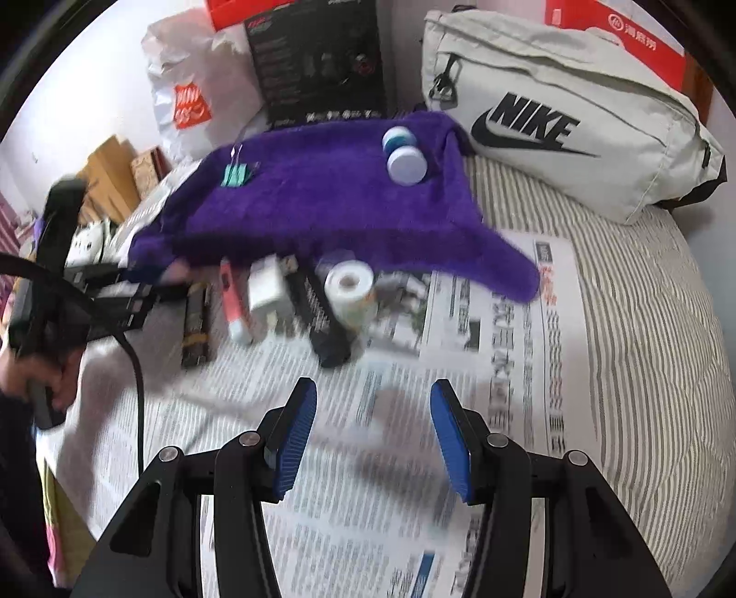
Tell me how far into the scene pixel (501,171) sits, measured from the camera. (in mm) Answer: Roughly 271 mm.
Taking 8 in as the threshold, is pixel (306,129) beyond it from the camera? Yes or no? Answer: yes
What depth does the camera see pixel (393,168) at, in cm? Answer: Roughly 23.9 cm from the viewpoint.
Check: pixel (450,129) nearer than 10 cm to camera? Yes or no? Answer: no
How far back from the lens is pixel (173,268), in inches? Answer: 8.5 in, roughly.
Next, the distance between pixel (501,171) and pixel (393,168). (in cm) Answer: Around 13.3 cm, point to point.
